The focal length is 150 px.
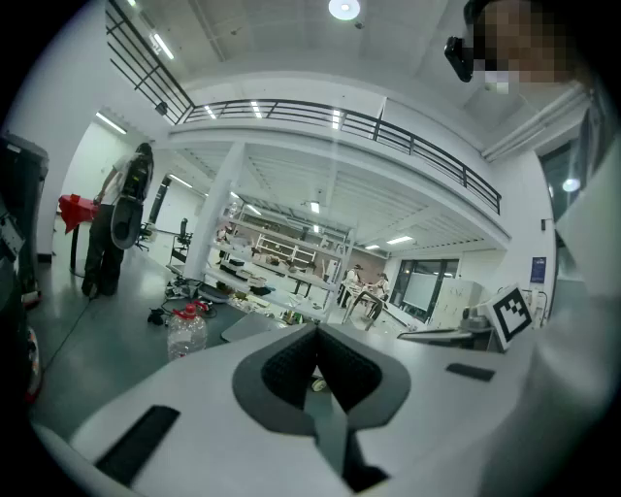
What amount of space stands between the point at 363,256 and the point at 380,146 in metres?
4.846

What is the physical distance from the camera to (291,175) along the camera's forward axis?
10.051ft

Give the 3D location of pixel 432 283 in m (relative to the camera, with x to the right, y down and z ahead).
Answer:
(3.913, 1.099, 4.013)

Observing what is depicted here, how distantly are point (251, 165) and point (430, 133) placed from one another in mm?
3792

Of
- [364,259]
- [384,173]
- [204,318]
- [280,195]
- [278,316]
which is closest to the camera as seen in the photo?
[204,318]

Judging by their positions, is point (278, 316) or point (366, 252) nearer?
point (278, 316)

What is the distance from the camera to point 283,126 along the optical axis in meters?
1.757

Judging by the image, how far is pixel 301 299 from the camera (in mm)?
2243

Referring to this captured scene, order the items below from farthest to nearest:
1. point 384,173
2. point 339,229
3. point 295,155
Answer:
point 339,229 > point 295,155 > point 384,173

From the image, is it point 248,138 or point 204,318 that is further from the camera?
point 248,138

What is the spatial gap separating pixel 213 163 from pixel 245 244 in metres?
3.176

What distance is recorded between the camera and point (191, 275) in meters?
1.763

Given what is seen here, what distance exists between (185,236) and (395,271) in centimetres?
809.1

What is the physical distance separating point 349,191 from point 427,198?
1583 millimetres

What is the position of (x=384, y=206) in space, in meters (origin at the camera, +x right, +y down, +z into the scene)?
(1.589, -0.998, 3.024)

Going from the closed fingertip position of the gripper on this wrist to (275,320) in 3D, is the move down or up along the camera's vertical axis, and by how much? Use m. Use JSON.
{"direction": "down", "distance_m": 0.757}

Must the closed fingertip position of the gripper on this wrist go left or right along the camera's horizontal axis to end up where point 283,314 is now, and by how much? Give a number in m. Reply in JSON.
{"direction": "left", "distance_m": 0.488}

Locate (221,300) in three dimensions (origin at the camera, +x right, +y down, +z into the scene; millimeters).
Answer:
(-1209, 655, 1690)

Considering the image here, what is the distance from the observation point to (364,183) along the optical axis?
253.6cm

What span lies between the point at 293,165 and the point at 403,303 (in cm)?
600.9

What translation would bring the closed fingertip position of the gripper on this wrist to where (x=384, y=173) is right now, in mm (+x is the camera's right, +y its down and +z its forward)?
(967, -1120, 1654)

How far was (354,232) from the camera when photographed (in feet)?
6.111

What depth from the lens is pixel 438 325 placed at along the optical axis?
2.586 m

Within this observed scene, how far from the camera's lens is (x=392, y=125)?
1.941m

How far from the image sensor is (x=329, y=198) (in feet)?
10.721

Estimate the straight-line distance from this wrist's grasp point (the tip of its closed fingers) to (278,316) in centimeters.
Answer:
238.3
